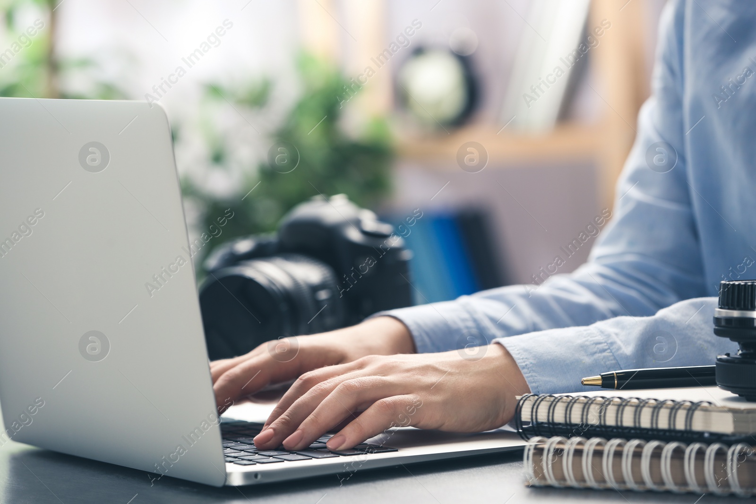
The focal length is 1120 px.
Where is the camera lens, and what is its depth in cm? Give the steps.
Pixel: (268, 302)
Edge pixels: (202, 319), (336, 286)
Apparent span = √((336 - 202)² + (319 - 286)²) = 138 px
Real span ≈ 12.4 cm
Distance from the camera = focal length · real span / apparent span = 1120 · 12.4 / 138 = 100.6 cm
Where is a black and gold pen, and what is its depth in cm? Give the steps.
Pixel: (656, 378)
Edge pixels: (580, 381), (714, 375)
Apparent span = √((714 - 580)² + (381 - 375)²) = 134 px
Real span ≈ 8.5 cm
Distance from the camera = focal length · real span / apparent span = 1120 · 8.5 / 134 = 71.0 cm
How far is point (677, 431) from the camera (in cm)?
63.1
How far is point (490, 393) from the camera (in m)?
0.72
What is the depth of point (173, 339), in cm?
64.3
